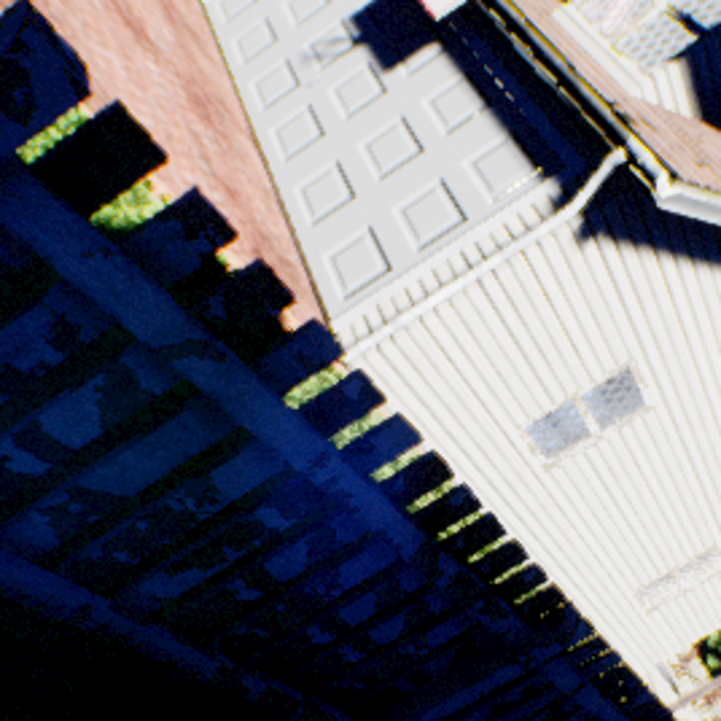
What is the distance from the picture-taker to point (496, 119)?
32.6ft

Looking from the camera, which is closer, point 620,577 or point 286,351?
point 286,351

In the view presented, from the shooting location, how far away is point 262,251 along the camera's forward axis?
890 centimetres

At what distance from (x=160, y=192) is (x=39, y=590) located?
15.9 ft

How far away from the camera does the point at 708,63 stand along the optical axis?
9245mm

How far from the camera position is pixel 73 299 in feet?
6.31

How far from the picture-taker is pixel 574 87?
8.75m

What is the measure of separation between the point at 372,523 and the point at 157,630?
73 cm

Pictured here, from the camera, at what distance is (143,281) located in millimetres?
1886

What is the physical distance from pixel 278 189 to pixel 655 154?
546cm

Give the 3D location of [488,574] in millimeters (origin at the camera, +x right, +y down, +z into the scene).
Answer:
(457, 767, 2980)

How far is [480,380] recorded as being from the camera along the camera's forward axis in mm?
9203

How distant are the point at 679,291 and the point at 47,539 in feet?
26.6

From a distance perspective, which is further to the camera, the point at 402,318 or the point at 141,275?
the point at 402,318

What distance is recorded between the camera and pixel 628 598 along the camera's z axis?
13136 millimetres

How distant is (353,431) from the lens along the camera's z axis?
278 inches

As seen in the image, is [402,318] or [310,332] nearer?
[310,332]

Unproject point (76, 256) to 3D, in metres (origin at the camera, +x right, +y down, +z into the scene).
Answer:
(-0.53, -0.18, 1.82)

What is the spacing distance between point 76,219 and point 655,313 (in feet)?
27.4

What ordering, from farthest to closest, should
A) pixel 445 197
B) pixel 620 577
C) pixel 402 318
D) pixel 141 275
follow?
pixel 620 577, pixel 445 197, pixel 402 318, pixel 141 275

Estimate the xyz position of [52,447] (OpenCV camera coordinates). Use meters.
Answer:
(-0.71, 0.22, 2.14)

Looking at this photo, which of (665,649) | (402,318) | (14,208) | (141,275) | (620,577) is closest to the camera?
(14,208)

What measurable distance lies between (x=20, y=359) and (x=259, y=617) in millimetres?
1209
